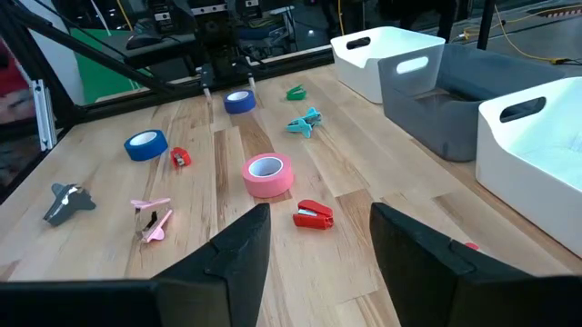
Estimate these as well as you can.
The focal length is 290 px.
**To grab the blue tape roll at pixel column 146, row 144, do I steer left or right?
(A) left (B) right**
(A)

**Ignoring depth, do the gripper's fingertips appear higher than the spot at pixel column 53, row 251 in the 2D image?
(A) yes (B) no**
(A)

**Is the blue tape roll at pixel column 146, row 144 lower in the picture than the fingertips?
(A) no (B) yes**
(A)

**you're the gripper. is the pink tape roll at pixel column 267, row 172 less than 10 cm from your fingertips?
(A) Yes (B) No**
(B)

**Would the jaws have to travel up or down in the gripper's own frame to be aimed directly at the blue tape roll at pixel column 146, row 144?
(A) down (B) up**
(A)

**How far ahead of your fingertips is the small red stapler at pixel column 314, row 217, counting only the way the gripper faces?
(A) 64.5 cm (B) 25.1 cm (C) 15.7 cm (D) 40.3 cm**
(C)

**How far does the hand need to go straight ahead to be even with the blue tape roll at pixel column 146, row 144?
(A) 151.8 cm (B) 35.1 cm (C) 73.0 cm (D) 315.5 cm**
(B)

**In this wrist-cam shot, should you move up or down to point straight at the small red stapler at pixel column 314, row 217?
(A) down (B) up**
(A)

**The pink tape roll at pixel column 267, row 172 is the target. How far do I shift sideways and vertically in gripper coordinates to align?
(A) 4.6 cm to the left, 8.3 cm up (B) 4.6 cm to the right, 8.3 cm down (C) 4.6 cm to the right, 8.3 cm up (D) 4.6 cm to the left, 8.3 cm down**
(D)

